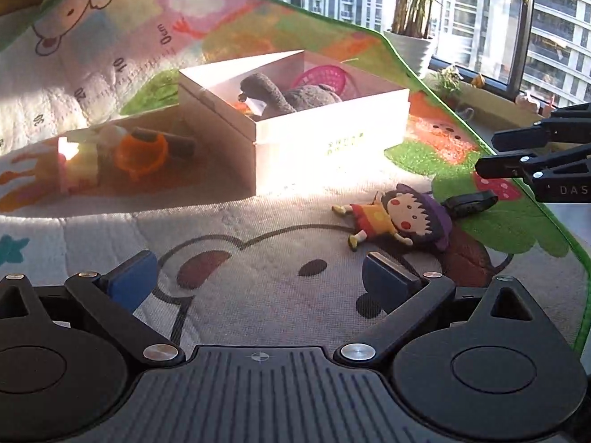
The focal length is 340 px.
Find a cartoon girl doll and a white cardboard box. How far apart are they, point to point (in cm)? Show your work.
Cartoon girl doll: at (408, 214), depth ~ 25.6 cm
White cardboard box: at (271, 154), depth ~ 27.6 cm
Difference in the image plane ~ 12.3 cm
Depth difference = 27.6 - 25.6 = 2.0 cm
Distance = sqrt(difference in the image plane**2 + depth difference**2) = sqrt(12.3**2 + 2.0**2) = 12.5 cm
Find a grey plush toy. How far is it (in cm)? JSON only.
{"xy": [258, 87], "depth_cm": 25.9}
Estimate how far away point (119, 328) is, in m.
0.07
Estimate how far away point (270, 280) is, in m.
0.22
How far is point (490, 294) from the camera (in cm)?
7.4
